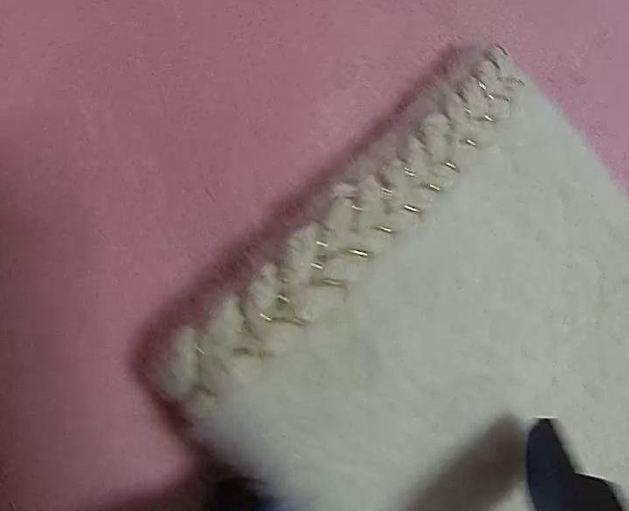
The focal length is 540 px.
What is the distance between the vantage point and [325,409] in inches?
3.95

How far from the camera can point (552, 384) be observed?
0.405 ft

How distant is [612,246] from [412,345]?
79 millimetres

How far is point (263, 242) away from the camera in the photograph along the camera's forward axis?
0.111m

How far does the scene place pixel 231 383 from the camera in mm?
96

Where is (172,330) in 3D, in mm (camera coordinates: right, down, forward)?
(-28, 14, 101)

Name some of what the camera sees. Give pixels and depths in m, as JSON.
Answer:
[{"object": "cream sweater", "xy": [464, 335], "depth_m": 0.117}]

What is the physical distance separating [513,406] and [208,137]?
0.093 metres

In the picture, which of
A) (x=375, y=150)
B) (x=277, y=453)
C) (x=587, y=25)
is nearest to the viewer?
(x=277, y=453)

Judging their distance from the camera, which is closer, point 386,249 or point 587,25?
point 386,249

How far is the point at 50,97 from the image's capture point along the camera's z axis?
99 mm

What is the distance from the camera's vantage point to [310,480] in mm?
96

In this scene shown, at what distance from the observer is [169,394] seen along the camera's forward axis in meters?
0.094

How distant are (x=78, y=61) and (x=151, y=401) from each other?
72 mm

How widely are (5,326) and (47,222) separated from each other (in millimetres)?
21

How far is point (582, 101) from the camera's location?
0.166 metres

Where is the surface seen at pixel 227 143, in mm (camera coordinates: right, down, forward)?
(-19, -24, 113)

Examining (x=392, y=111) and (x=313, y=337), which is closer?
(x=313, y=337)
